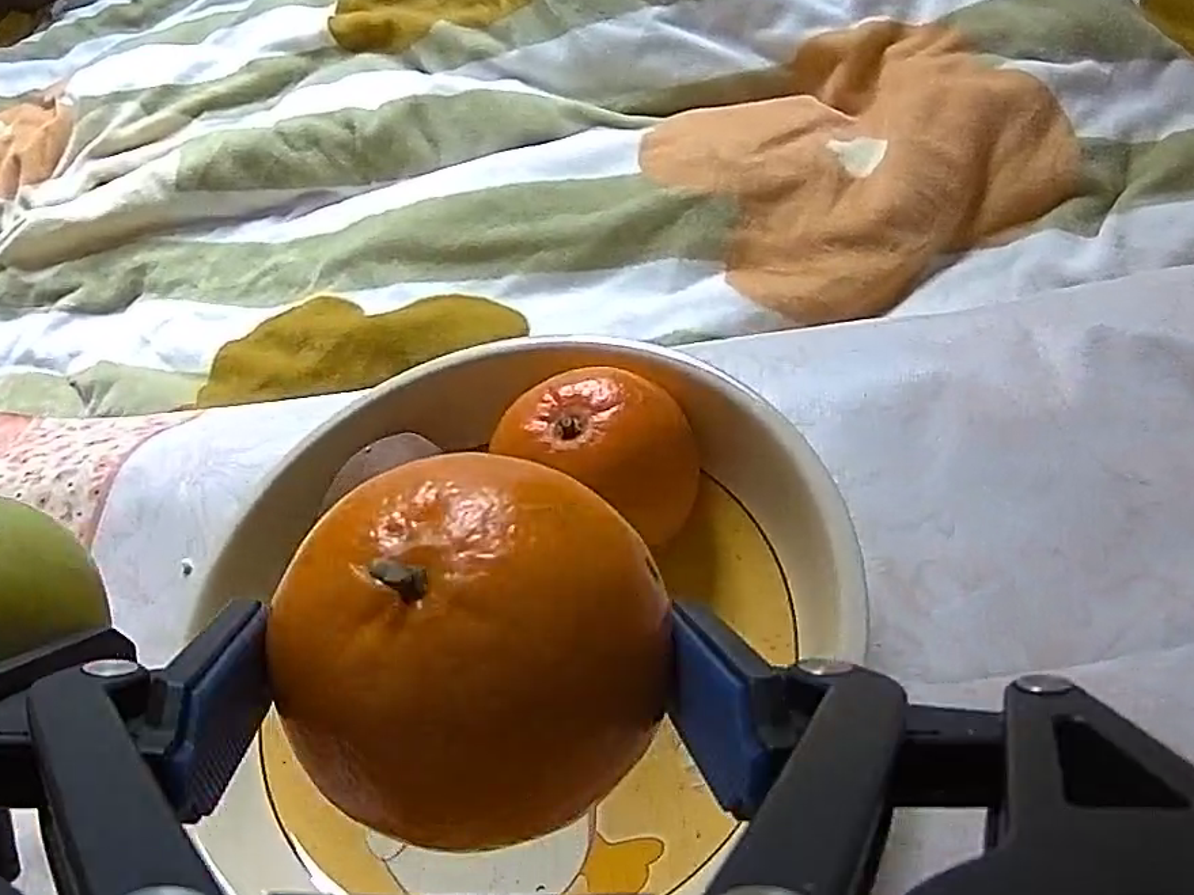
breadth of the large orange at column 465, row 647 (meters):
0.05
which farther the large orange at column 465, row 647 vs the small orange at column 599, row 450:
small orange
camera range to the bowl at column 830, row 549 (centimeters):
24
